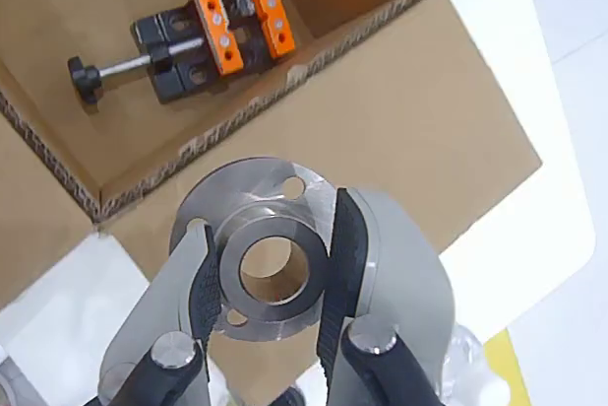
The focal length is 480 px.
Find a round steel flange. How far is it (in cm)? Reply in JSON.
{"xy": [250, 200], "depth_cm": 12.1}
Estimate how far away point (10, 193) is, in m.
0.20
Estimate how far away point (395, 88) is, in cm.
27.0
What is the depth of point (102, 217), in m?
0.23
